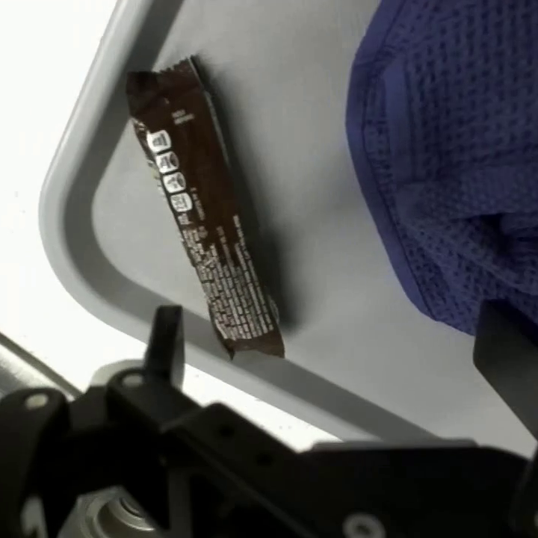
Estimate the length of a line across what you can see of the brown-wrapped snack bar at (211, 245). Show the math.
True size ~ 12.7 cm
Edges: (159, 72), (244, 350)
Apparent size = sqrt((244 - 159)**2 + (350 - 72)**2) = 291 px
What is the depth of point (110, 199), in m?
0.25
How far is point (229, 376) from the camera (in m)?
0.28
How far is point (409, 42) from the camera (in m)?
0.18
